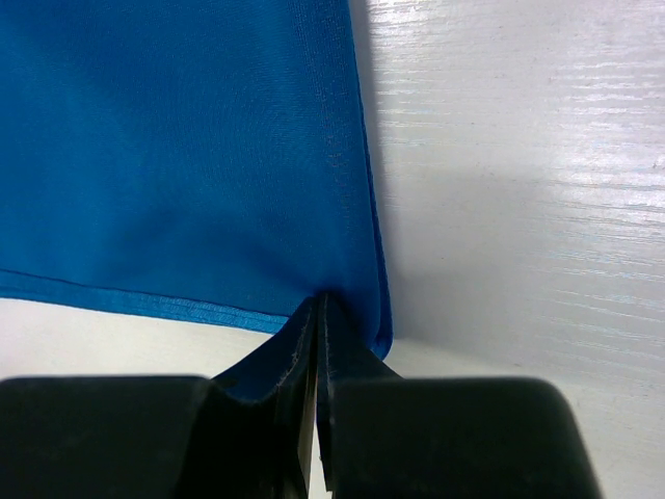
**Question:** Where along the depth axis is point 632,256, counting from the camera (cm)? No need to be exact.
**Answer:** 11 centimetres.

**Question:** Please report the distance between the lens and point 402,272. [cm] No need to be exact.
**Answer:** 13 centimetres.

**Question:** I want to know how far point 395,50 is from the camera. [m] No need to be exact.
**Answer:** 0.10 metres.

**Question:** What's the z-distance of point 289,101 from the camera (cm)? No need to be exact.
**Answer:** 12 centimetres.

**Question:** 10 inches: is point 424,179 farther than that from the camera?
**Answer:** No.

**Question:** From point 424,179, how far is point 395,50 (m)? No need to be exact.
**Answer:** 0.03 metres.

